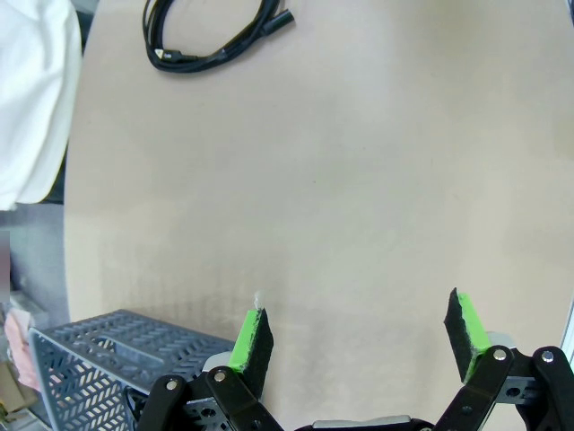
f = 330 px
Looking at this photo, what's the depth of point 103,215 in cm? Just the number.
Answer: 35.1
What is the distance between point 192,237 and point 367,125, measured point to point in cm? Just the number.
Answer: 19.4
Camera-to-point 180,186 range in cm? Just the number.
Answer: 31.3
Say which is more distant from the camera: point 39,179 or point 192,237.
Answer: point 39,179
At what distance from the camera does point 367,125 appear in cm? Just the number.
Answer: 25.7
Please tell me the depth of point 529,165 as seen from the camera. (Unit: cm) Just the number.
Answer: 21.7
Camera distance of point 280,365 in cm? Just the number.
Answer: 29.3
